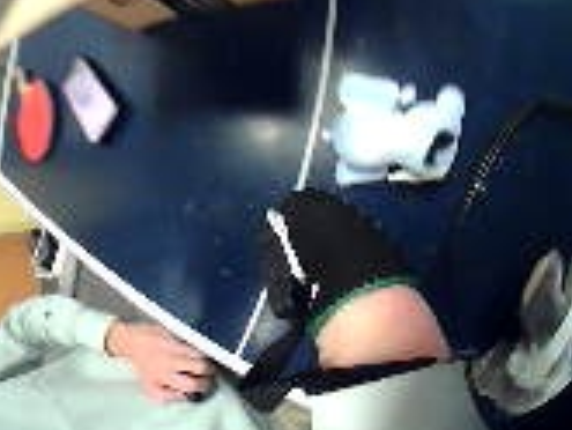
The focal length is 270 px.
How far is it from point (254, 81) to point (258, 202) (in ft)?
0.394

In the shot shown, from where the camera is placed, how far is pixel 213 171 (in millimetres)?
274

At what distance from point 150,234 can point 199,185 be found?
0.098m

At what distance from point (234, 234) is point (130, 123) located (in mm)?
195

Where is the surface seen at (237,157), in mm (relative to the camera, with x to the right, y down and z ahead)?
(-47, -57, 264)

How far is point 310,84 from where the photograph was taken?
0.233 meters

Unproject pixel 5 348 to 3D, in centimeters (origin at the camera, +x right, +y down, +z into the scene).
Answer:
(-38.9, 24.4, 24.5)

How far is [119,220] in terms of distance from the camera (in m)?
0.319

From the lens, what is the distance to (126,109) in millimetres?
283

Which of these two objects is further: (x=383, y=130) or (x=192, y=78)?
(x=192, y=78)

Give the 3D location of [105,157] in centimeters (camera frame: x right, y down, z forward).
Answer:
(-24.4, -7.4, 30.7)

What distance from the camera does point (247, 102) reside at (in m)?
0.250

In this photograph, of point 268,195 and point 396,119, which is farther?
point 268,195

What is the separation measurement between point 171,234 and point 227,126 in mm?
144

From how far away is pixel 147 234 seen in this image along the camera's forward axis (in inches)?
12.24

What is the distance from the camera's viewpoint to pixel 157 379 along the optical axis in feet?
0.900

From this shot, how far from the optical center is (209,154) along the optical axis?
0.270 metres

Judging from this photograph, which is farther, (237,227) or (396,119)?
(237,227)

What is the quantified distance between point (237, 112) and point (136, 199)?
6.81 inches

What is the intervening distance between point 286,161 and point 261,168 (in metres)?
0.025

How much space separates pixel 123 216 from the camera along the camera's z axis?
1.040 ft
